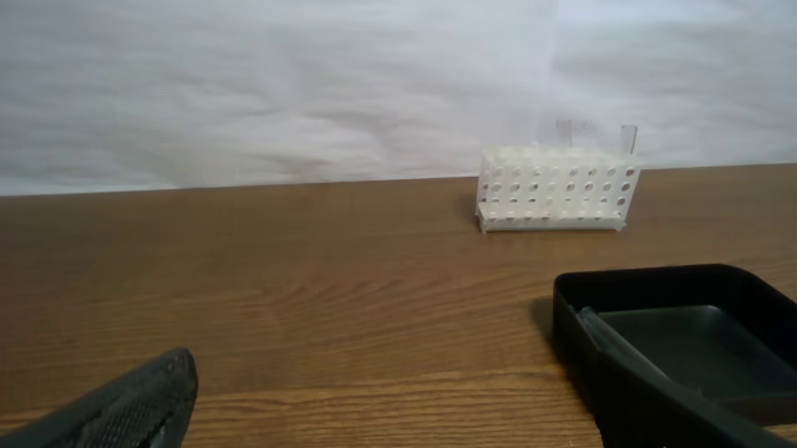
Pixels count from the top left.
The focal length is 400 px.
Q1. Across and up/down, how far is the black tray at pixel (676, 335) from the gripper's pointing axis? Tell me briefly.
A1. It's 9.5in right and 6.5in down in the gripper's frame.

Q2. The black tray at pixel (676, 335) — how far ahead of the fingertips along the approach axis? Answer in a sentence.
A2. Projected onto the approach axis, the distance from the fingertips to the black tray at pixel (676, 335) comes to 8.0in.

